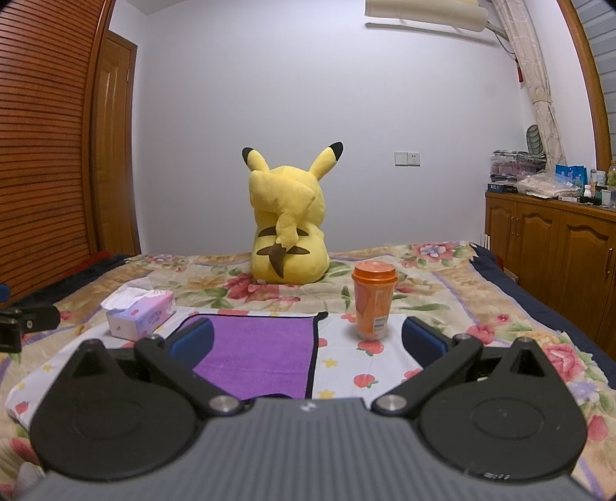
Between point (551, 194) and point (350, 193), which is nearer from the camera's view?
point (551, 194)

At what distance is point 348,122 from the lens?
1.697 m

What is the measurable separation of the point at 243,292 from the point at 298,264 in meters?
0.181

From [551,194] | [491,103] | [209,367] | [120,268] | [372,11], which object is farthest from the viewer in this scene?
[491,103]

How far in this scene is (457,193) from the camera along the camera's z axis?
1739 millimetres

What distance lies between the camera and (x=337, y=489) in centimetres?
3.3

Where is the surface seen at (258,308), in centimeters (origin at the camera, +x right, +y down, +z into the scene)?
(-13.3, 13.9, 70.6)

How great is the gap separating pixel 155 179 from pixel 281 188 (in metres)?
1.568

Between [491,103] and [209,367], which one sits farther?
[491,103]

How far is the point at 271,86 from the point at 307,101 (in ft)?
0.880

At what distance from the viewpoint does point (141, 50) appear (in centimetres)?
160.5

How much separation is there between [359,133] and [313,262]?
1210mm

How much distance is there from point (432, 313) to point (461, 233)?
4.748 ft

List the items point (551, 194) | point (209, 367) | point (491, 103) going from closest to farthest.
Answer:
point (209, 367) < point (551, 194) < point (491, 103)

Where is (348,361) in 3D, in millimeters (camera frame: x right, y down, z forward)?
(63, 179, 448)

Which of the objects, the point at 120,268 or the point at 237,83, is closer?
the point at 120,268

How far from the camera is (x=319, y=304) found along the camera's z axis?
717mm

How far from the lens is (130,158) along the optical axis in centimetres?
177.9

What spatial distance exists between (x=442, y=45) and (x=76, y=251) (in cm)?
246.2

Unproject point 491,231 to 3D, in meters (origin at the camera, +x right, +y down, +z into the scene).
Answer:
(1.248, -0.155, 1.678)

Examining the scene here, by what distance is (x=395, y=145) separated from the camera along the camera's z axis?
1.708 meters

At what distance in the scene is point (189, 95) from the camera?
169.7cm

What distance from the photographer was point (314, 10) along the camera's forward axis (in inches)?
58.65
